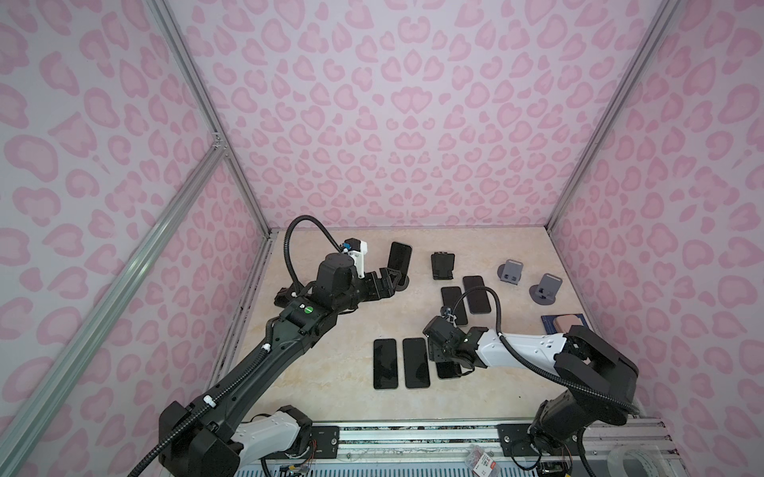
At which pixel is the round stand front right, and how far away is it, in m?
(545, 293), 0.978 m
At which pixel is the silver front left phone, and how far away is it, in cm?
(470, 281), 105.4 cm
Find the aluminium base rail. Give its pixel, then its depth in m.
(607, 435), 0.763 m
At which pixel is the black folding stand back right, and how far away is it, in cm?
(443, 257), 102.8 cm
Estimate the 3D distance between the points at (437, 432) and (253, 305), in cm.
69.8
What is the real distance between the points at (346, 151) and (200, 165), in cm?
43.3
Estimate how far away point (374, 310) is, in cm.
100.1
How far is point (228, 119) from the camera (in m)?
0.909
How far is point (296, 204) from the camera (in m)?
1.163
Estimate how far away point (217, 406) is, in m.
0.408
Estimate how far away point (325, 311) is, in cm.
53.7
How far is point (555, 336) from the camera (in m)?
0.512
